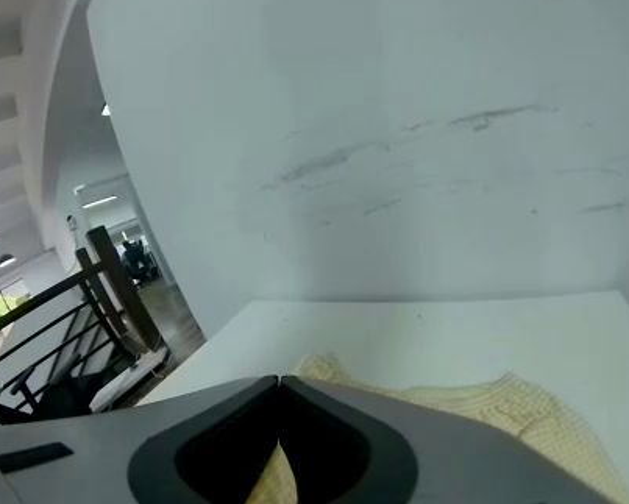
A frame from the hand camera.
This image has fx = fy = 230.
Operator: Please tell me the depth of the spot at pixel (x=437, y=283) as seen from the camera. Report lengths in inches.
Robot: 15.7 inches
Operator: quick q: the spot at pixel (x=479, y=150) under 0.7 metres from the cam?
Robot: yes
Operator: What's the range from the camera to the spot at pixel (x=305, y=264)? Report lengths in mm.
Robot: 510 millimetres
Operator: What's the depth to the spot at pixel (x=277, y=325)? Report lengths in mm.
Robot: 483 millimetres
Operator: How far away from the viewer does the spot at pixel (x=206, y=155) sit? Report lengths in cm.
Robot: 50.8 centimetres
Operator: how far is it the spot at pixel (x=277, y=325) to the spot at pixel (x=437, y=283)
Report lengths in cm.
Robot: 32.5 centimetres
